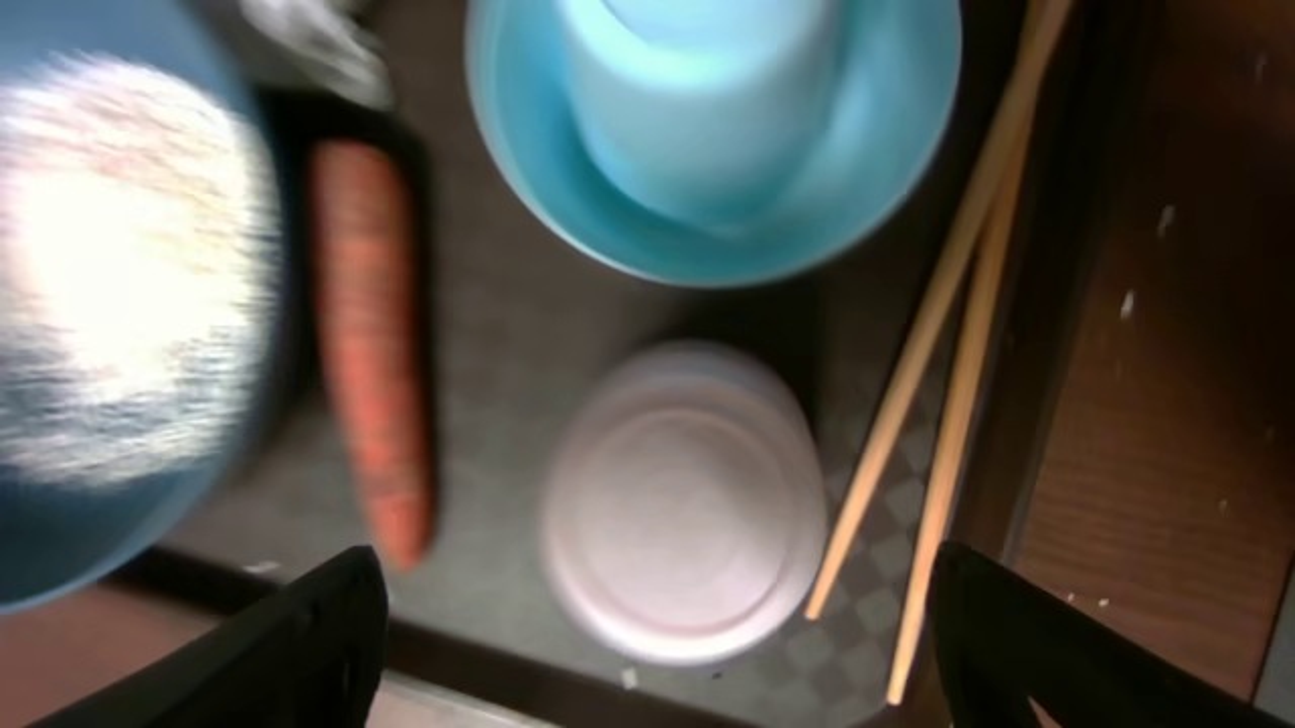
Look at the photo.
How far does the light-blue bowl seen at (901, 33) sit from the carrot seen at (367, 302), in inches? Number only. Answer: 6.4
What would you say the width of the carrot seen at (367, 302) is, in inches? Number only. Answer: 1.0
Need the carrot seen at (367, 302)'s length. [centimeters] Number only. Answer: 12.7
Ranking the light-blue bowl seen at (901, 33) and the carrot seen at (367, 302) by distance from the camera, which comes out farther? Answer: carrot
